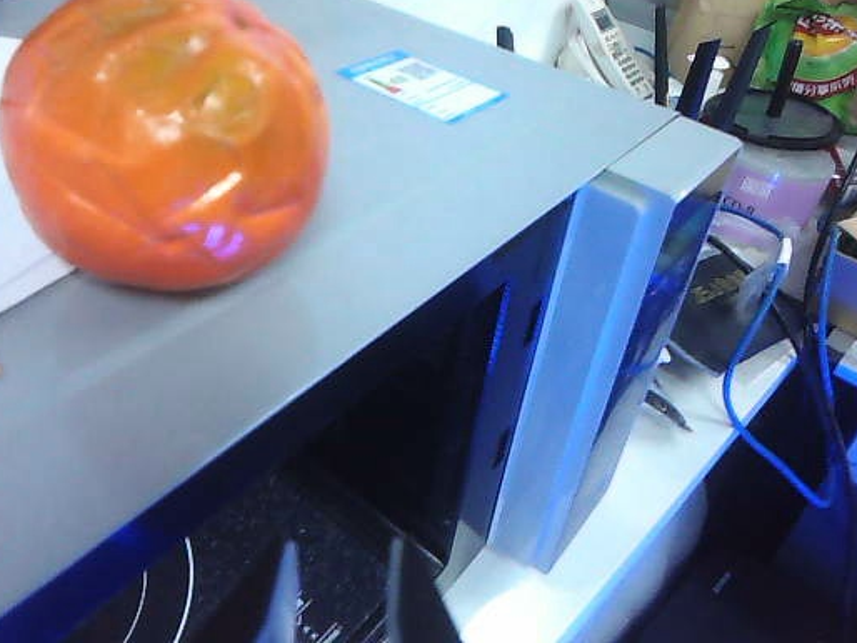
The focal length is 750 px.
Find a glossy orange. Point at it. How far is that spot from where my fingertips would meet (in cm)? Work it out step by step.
Where the fingertips would meet: at (343, 548), depth: about 9.5 cm
Glossy orange: at (164, 127), depth: about 16.0 cm
Forward = object depth - fingertip depth = 16.0 - 9.5 = 6.5 cm
Right of the fingertips: about -4.4 cm
Down from the fingertips: about -6.3 cm
Distance = sqrt(forward^2 + right^2 + down^2) = sqrt(6.5^2 + (-4.4)^2 + (-6.3)^2) = 10.1 cm
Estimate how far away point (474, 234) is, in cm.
23.7
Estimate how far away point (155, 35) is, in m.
0.16
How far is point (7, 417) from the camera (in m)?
0.16
